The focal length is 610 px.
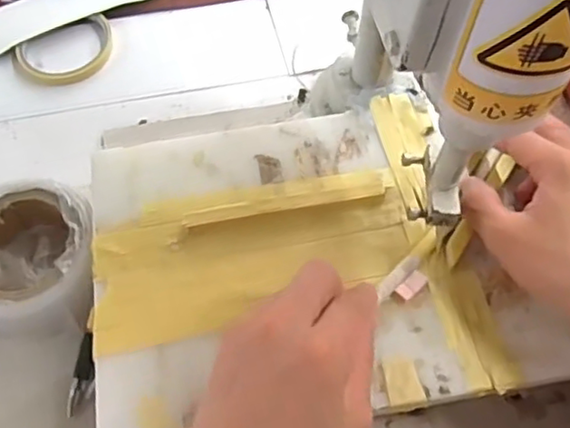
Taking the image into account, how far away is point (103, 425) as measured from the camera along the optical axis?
0.349 m

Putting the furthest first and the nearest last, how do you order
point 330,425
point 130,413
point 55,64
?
point 55,64, point 130,413, point 330,425

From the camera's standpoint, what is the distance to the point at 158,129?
50.7 centimetres

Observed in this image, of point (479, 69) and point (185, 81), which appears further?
point (185, 81)

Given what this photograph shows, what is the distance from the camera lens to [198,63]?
1.781ft

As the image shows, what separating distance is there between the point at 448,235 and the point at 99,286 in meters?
0.218

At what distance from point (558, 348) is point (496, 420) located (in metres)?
0.073

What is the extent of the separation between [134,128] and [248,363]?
0.265m

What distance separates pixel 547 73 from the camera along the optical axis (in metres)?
0.239

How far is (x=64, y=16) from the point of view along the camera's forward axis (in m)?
0.546

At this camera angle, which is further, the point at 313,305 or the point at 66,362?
the point at 66,362

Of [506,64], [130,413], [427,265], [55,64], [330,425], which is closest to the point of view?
[506,64]

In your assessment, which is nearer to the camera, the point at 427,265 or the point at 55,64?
the point at 427,265

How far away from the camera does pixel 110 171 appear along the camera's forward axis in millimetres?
416

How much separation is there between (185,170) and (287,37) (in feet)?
0.656

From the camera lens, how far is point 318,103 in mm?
486

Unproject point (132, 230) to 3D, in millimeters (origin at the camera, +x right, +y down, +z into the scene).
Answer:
(-99, 10, 399)

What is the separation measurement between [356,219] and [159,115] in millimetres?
207

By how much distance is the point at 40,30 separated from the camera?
541mm

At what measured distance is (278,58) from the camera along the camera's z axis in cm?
54.5

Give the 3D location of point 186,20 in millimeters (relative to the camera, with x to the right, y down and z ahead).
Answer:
(-94, -184, 561)

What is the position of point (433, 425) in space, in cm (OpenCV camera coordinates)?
(9.2, 13.1, 41.5)

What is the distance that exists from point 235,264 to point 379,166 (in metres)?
0.121
